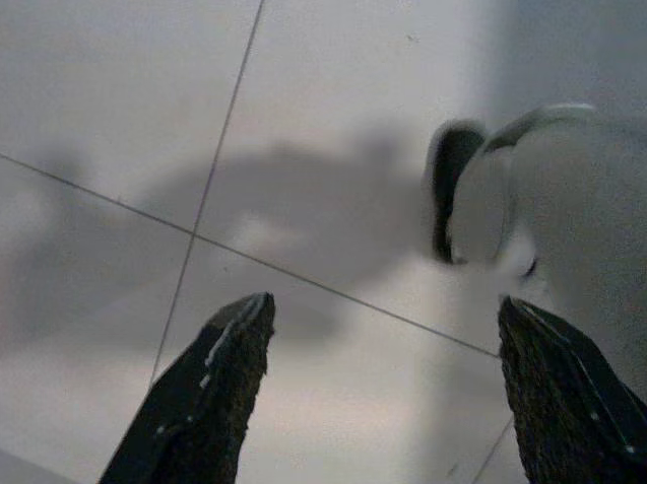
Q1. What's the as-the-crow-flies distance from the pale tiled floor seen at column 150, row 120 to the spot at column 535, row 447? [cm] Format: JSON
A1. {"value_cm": 64.8}

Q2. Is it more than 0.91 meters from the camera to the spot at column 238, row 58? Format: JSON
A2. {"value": false}

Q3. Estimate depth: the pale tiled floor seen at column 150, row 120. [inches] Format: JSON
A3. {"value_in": 24.1}

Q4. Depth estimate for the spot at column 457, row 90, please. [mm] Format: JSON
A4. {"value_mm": 541}

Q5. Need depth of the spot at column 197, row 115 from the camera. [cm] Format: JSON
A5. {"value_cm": 60.1}

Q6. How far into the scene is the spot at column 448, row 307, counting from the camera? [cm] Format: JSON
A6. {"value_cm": 60.6}

